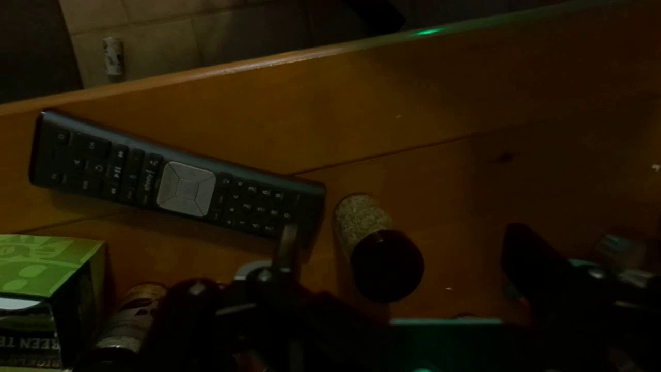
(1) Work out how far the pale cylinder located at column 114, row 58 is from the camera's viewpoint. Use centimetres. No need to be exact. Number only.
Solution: 103
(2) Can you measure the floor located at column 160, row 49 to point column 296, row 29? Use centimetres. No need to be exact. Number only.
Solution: 39
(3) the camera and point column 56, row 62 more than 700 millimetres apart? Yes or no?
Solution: yes
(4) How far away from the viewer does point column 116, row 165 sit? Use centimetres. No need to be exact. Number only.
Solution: 25
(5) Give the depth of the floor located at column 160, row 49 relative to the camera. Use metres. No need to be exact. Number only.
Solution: 1.07
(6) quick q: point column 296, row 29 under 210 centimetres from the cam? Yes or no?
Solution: yes
